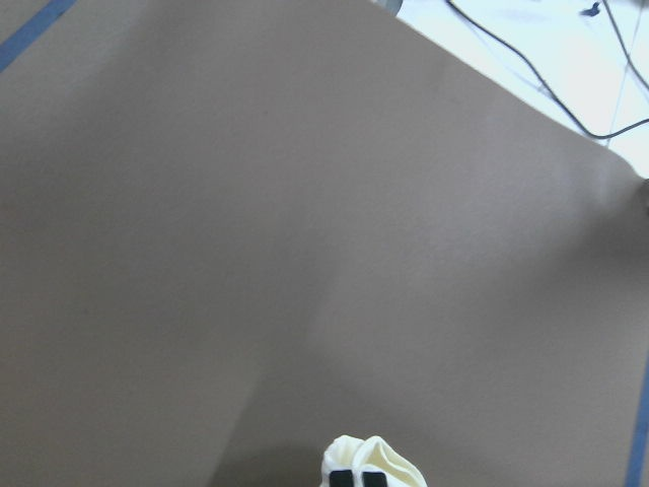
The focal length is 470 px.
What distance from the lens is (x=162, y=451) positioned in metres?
0.199

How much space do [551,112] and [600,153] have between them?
17.5cm

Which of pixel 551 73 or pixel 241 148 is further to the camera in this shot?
pixel 551 73

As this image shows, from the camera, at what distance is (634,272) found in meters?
0.304

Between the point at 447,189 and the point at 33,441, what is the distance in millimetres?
240

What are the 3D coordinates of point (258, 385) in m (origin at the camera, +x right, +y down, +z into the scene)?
(-0.031, 0.064, 0.218)

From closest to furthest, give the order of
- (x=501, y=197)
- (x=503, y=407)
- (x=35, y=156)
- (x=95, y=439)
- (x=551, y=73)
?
(x=95, y=439)
(x=35, y=156)
(x=503, y=407)
(x=501, y=197)
(x=551, y=73)

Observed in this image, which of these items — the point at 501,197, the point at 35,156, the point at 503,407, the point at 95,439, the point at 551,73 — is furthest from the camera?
the point at 551,73

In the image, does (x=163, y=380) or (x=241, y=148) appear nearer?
(x=163, y=380)

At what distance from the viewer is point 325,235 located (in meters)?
0.250

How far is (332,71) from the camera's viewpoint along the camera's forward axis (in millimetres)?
285

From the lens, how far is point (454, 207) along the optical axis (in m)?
0.280

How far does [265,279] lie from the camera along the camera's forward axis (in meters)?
0.234

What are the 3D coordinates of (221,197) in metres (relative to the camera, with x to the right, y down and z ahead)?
(-0.053, -0.025, 0.241)

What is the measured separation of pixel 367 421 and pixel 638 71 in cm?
55.0

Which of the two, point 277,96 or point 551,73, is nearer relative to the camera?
point 277,96

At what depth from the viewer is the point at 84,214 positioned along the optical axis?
219mm

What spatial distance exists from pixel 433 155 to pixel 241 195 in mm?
121

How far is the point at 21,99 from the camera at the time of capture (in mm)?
227

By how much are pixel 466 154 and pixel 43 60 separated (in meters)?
0.241

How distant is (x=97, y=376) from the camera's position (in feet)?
0.657

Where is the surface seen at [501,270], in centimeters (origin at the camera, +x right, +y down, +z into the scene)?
(10.3, 1.4, 27.6)

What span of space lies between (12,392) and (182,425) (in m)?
0.069
